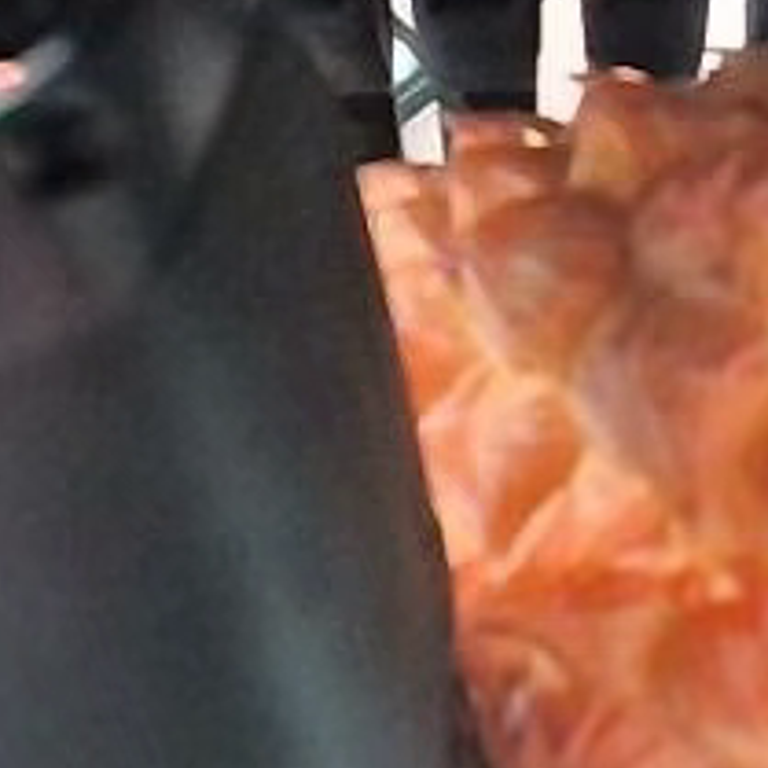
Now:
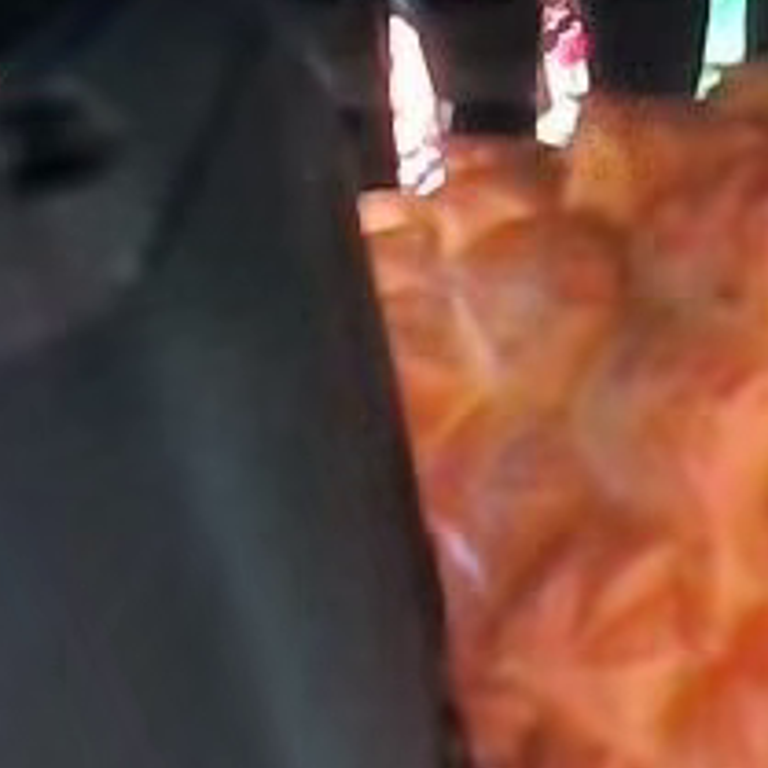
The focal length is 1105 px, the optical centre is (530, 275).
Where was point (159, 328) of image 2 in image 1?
on the gripper
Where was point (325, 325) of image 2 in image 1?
on the gripper
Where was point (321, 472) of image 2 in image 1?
on the gripper
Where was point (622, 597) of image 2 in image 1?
moved
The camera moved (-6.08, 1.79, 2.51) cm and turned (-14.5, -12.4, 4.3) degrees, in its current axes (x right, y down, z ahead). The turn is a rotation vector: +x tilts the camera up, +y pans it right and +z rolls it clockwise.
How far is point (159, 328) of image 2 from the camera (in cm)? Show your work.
Same point in image 1: it moves with the camera, so can't triangulate
Depth ≈ 5.2 cm
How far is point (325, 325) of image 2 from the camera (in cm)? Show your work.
Same point in image 1: it moves with the camera, so can't triangulate
Depth ≈ 6.1 cm
